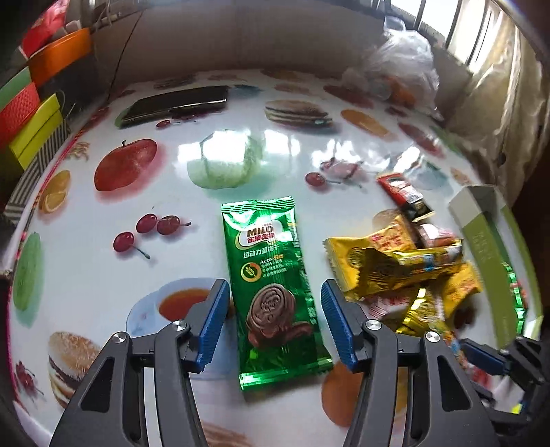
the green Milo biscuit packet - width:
46 mm.
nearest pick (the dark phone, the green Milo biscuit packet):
The green Milo biscuit packet.
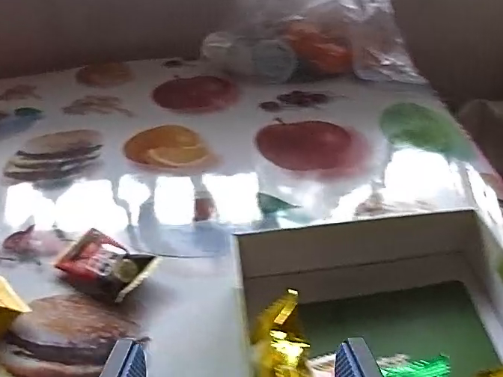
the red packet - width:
38 mm.
